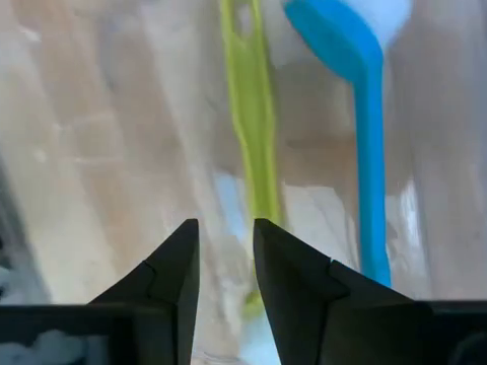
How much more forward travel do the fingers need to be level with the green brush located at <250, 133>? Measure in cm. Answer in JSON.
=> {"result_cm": 7.4}
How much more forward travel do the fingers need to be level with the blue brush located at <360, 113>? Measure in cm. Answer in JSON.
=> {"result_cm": 5.2}
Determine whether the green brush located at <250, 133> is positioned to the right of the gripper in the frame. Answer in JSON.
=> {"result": true}
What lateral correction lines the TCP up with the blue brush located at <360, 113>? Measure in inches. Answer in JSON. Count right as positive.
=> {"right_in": 2.4}
